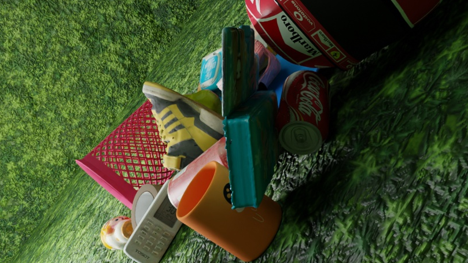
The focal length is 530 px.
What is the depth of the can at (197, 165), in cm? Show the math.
Edge pixels: (168, 197), (226, 150)
Physical size parallel to the image plane: about 11.2 cm
Size in pixels = sqrt((226 - 168)^2 + (197 - 150)^2) = 75 px
Distance from the camera = focal length * physical size / size in pixels = 530 * 11.2 / 75 = 79.1 cm
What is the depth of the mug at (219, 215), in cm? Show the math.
Edge pixels: (188, 185), (272, 241)
Physical size parallel to the image plane: about 12.0 cm
Size in pixels = sqrt((272 - 188)^2 + (241 - 185)^2) = 101 px
Distance from the camera = focal length * physical size / size in pixels = 530 * 12.0 / 101 = 63.0 cm
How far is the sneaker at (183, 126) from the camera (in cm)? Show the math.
Edge pixels: (172, 89), (172, 170)
Physical size parallel to the image plane: about 14.3 cm
Size in pixels = 170 - 89 = 81 px
Distance from the camera = focal length * physical size / size in pixels = 530 * 14.3 / 81 = 93.6 cm
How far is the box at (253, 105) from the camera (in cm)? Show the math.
Edge pixels: (247, 25), (253, 207)
Physical size parallel to the image plane: about 21.1 cm
Size in pixels = sqrt((253 - 247)^2 + (207 - 25)^2) = 182 px
Distance from the camera = focal length * physical size / size in pixels = 530 * 21.1 / 182 = 61.4 cm
